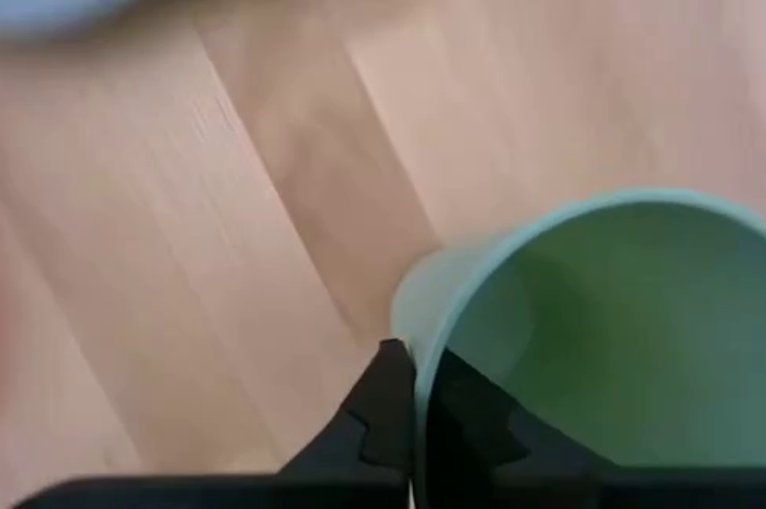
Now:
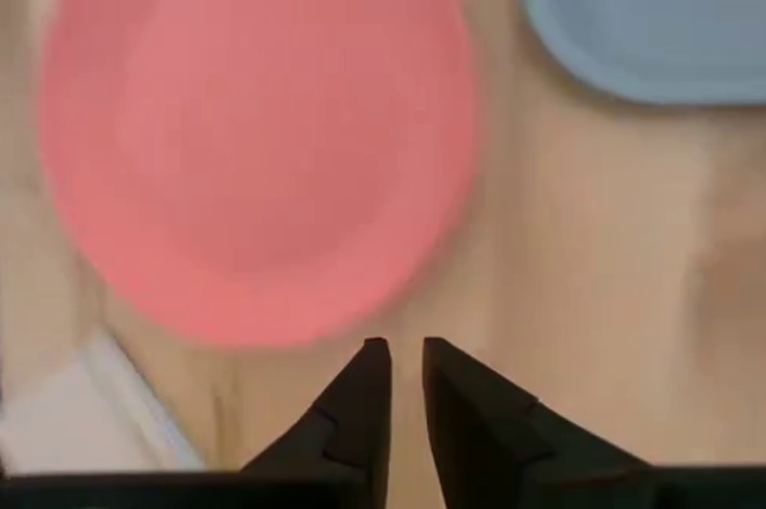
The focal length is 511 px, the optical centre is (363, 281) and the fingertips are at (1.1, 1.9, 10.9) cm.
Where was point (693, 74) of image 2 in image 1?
out of view
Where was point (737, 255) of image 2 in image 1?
[305, 148]
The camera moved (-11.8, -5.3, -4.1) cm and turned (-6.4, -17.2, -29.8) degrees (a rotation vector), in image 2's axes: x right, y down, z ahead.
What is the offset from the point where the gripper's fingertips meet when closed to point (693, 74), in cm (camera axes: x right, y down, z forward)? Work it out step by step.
Same point in image 1: out of view, so can't triangulate
Estimated depth ~ 21.9 cm
Right of the camera ~ 14.4 cm
Down from the camera ~ -9.0 cm
Offset = (right, down, depth) - fingertips = (14.4, -9.0, 21.9) - (1.1, 1.9, 10.9) = (13.3, -10.9, 11.0) cm
Would closing now pinch that exact spot? no
